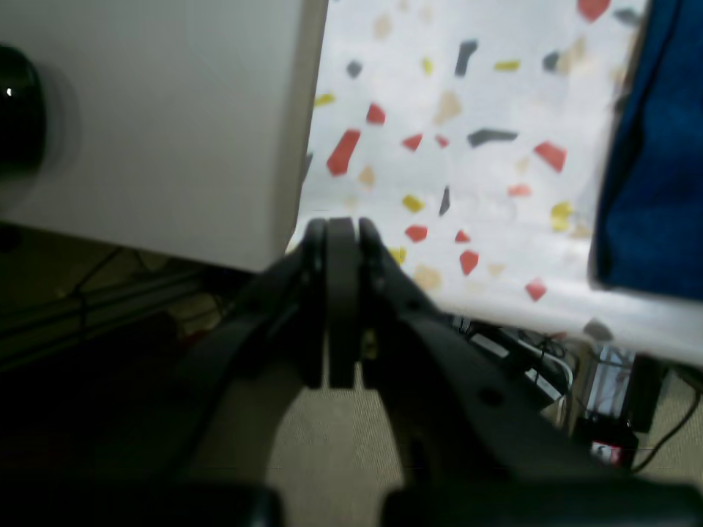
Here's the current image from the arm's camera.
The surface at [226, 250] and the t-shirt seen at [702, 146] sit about 20.9 centimetres from each other.
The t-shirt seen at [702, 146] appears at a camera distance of 15.4 centimetres.
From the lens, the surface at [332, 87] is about 17.0 centimetres away.
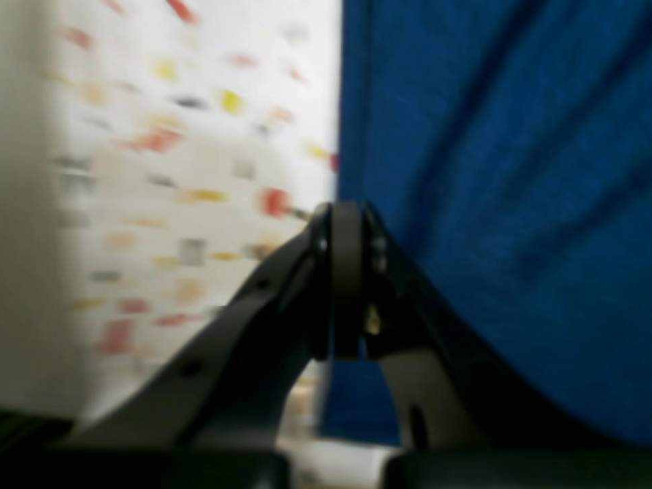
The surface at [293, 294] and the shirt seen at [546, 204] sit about 11.2 centimetres from each other.
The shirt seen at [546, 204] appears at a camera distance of 14.1 centimetres.
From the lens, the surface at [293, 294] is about 8.8 centimetres away.
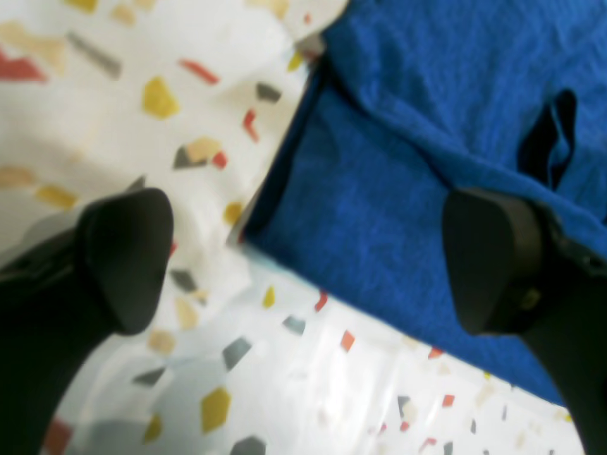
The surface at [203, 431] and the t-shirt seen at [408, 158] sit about 13.6 centimetres from each other.
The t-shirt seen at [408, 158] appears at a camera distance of 15.6 centimetres.
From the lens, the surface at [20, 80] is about 9.7 centimetres away.
